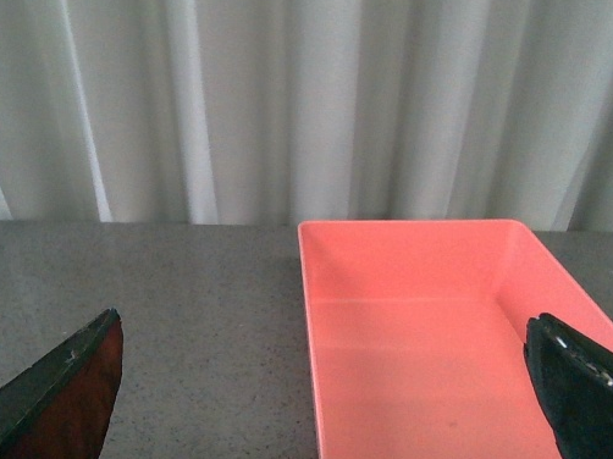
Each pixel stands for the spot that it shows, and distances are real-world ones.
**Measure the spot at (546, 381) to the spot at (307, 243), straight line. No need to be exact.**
Roughly 439 millimeters.

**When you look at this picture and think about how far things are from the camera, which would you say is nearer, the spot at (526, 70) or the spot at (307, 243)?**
The spot at (307, 243).

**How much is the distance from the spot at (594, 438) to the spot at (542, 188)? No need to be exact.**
Roughly 674 millimeters.

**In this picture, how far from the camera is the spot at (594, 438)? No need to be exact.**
Roughly 84 millimeters.

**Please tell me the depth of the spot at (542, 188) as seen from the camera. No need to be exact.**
Roughly 691 millimeters.

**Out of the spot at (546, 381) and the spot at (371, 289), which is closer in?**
The spot at (546, 381).

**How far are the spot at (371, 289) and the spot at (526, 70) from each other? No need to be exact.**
Roughly 349 millimeters.

